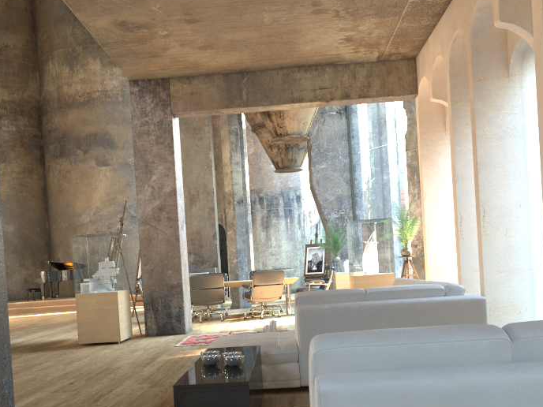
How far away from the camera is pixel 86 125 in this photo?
79.6 feet

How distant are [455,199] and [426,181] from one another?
6.43 feet

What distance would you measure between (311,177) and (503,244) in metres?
9.69

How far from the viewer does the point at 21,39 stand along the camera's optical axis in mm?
25797

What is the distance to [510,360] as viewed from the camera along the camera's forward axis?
1799 millimetres

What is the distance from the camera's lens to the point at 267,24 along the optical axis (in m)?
8.66

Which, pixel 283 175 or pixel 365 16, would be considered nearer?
pixel 365 16

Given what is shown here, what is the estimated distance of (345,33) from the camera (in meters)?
9.22

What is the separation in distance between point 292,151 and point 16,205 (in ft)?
36.5

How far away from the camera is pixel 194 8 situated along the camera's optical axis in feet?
26.2

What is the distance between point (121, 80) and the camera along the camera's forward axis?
24.6 metres

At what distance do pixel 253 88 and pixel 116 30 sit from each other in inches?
104

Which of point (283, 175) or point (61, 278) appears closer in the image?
point (61, 278)

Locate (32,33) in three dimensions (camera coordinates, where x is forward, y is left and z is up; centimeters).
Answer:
(2632, 886, 625)

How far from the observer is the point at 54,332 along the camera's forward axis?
12.2 meters

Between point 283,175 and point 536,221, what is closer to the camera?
point 283,175

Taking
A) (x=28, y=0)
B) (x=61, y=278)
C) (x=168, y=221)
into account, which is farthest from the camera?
(x=28, y=0)

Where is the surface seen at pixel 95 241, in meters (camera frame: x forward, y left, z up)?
(44.18, 11.27, -2.45)

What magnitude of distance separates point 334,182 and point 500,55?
9364mm

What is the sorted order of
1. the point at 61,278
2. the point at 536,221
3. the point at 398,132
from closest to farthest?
the point at 61,278 → the point at 536,221 → the point at 398,132

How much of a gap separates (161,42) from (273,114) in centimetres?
605

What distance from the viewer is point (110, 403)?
488 cm

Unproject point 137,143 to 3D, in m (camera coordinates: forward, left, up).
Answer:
(10.52, 2.01, 0.88)
